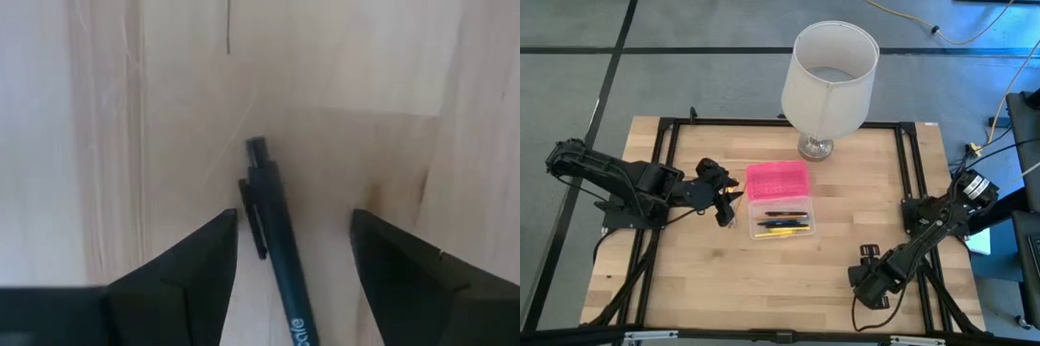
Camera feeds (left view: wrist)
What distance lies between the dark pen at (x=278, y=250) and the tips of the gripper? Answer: 0.013 metres
